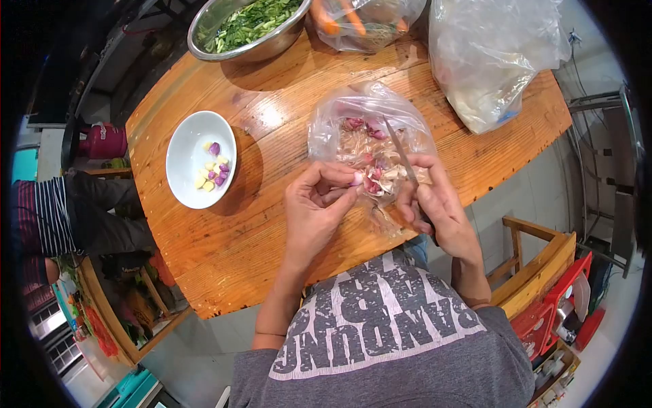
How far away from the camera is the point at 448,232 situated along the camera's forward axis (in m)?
0.185

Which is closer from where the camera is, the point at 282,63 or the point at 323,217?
the point at 323,217

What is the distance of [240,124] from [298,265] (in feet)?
0.832

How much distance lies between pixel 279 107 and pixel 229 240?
9.68 inches

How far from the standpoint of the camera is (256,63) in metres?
0.291

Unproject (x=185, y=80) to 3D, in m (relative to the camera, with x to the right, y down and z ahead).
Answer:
(-0.322, -0.276, 0.316)

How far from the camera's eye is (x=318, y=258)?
33.9 cm

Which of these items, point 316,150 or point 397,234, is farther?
point 397,234

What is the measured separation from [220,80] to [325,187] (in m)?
0.301

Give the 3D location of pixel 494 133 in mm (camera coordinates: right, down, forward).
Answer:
(306, -134, 282)

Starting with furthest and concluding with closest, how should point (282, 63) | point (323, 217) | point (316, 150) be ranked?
point (282, 63) → point (316, 150) → point (323, 217)

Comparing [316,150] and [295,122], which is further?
[295,122]

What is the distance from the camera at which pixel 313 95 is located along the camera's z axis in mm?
303

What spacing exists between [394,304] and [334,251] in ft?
0.475

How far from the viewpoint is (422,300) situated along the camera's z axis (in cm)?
20.6

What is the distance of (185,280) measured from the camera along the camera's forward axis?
1.201ft

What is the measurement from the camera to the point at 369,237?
32.7cm

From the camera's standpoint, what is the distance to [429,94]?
28.8cm

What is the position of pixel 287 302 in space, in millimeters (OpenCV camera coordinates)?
(-62, 139, 272)

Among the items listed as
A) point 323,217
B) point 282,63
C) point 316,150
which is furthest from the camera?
point 282,63

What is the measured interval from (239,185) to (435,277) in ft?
1.089

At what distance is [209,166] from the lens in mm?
308

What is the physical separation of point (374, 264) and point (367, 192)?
111 millimetres
